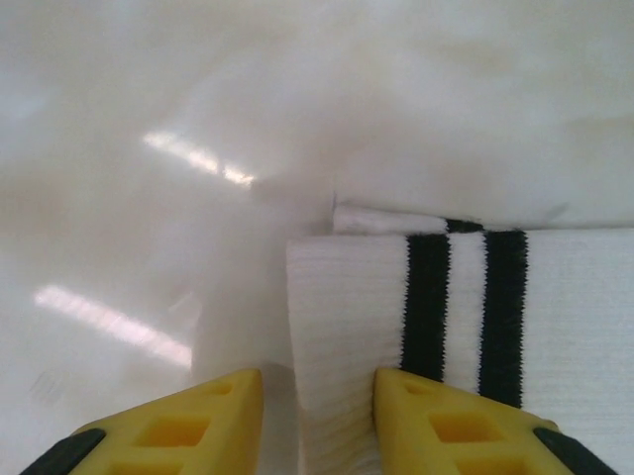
Prompt: Pixel (56, 41) is how far from the camera?
Response: 8.8 centimetres

Prompt: how far between pixel (158, 225) and pixel (632, 196)
Response: 11.3 centimetres

Prompt: Can you measure pixel (323, 394) to pixel (211, 154)?
Response: 6.1 centimetres

Prompt: Check whether the distance from the camera to pixel (19, 244) is below 7 centimetres. Answer yes or no.
Response: no

Prompt: Please tell me the depth of pixel (158, 225) as seen from the camera.
Response: 9.2 centimetres

Prompt: How far from pixel (612, 114) is pixel (56, 41)?
Response: 13.0 centimetres

Prompt: What's the distance to pixel (612, 114) from the camera position?
Response: 9.0 centimetres

Prompt: Depth of pixel (632, 196) from the viewer?
Response: 9.2 centimetres

